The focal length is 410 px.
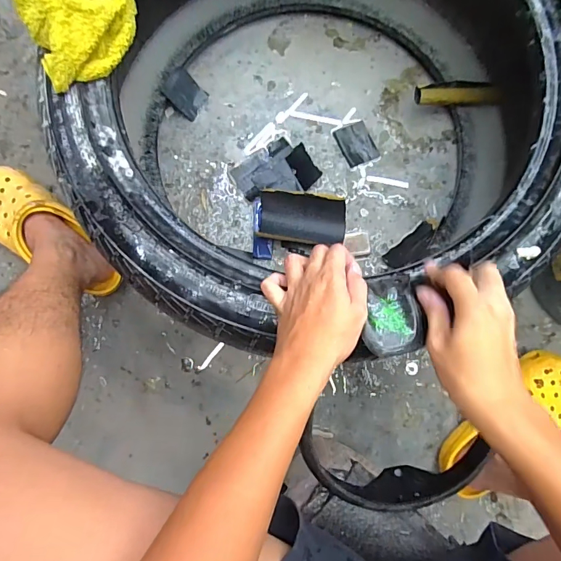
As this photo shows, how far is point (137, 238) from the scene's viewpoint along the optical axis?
16.60 inches

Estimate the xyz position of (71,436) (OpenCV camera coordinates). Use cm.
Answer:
(-32.2, 24.1, 62.6)

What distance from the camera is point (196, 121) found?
28.05 inches

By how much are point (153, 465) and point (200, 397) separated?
0.121 meters

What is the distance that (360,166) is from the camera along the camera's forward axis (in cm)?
70.6

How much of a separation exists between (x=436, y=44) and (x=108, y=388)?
796 mm

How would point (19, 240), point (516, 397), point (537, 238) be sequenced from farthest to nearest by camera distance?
point (19, 240) > point (537, 238) > point (516, 397)

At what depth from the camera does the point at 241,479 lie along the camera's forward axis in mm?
273

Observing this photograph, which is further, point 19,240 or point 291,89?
point 291,89

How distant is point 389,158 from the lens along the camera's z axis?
70.8cm

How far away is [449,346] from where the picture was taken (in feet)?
1.059

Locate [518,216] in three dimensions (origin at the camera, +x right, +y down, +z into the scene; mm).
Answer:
(263, -71, 449)

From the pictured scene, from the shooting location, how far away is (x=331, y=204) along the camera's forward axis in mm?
647

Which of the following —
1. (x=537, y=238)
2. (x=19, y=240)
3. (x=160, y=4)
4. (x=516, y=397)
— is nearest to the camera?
(x=516, y=397)

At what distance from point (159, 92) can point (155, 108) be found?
0.094 feet

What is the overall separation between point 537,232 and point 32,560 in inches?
20.52

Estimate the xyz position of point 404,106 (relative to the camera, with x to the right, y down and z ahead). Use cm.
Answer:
(22.2, -31.3, 73.0)

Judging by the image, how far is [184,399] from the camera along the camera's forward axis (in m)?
0.645

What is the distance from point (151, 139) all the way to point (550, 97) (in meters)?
0.563

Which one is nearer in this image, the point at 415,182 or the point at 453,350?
the point at 453,350

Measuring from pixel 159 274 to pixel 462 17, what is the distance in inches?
26.21

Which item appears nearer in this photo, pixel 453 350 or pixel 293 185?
pixel 453 350

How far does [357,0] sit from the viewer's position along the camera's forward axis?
0.711 metres
